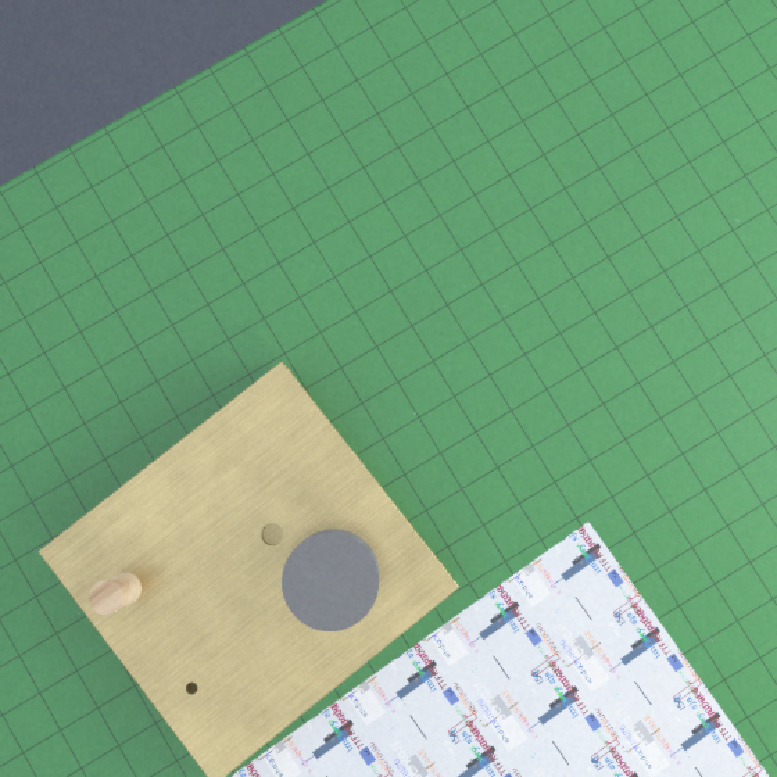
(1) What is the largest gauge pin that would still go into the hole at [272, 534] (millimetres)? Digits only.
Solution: 12
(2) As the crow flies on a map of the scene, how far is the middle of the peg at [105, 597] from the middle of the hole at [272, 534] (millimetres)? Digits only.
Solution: 81
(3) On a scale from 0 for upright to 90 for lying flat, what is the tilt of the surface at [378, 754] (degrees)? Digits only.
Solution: 90
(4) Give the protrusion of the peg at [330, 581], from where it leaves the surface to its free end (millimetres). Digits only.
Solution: 30
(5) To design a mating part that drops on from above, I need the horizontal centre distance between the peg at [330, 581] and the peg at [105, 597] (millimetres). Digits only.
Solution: 108
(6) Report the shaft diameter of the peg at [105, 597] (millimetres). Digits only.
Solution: 16
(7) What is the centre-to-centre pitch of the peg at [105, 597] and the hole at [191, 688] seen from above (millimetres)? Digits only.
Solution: 61
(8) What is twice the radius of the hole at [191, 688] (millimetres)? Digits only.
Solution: 6
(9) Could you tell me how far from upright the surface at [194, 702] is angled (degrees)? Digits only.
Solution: 90
